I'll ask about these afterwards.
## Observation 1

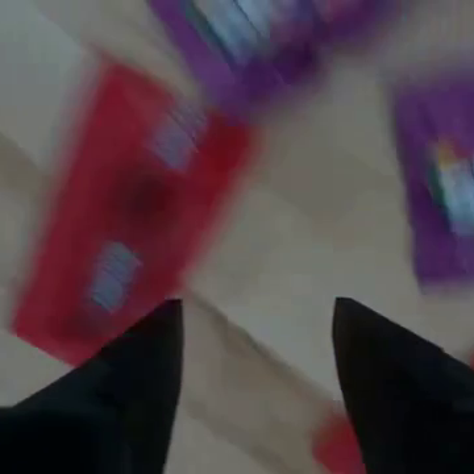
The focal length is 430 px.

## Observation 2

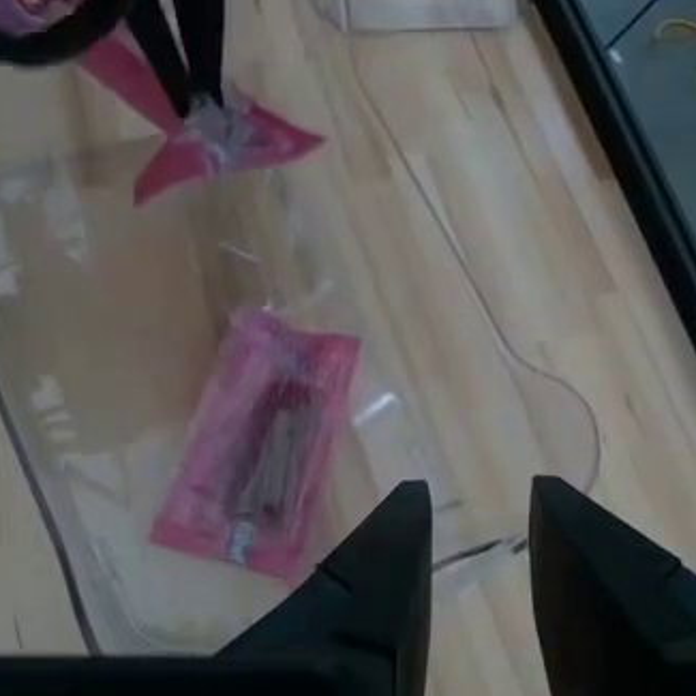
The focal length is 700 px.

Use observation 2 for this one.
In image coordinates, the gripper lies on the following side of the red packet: right.
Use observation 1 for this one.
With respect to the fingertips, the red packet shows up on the left side of the frame.
